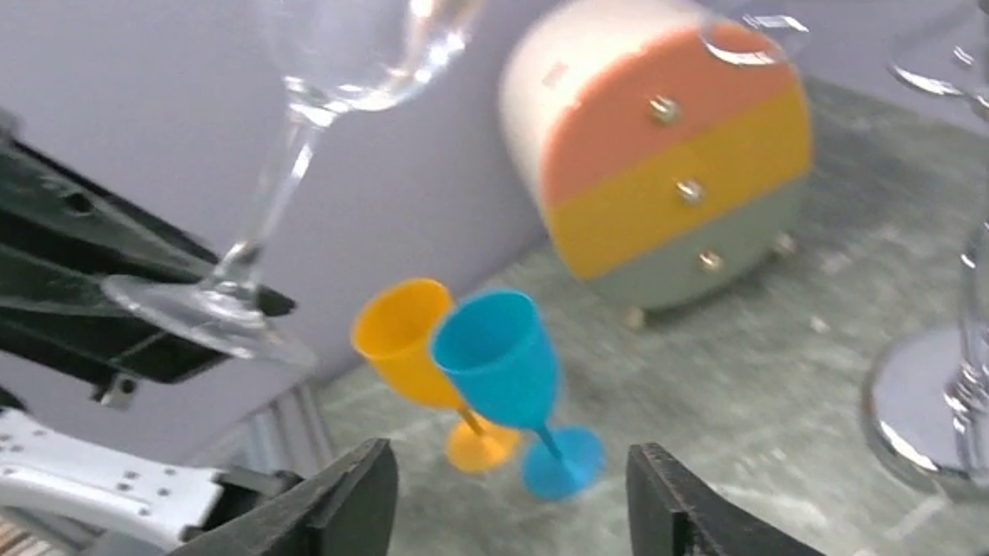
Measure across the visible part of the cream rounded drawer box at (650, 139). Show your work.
Real size ≈ 22.1 cm
Edges: (534, 198), (792, 69)
Size in the image = √((792 - 534)² + (198 - 69)²) = 288 px
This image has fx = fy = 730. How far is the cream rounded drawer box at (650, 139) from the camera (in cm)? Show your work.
Depth = focal length × real size / size in the image = 730 × 22.1 / 288 = 56.0 cm
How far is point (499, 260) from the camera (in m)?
0.867
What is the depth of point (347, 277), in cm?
80.1
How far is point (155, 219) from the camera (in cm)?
29.5
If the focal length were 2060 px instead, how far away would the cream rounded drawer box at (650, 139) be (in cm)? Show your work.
Depth = focal length × real size / size in the image = 2060 × 22.1 / 288 = 158.1 cm
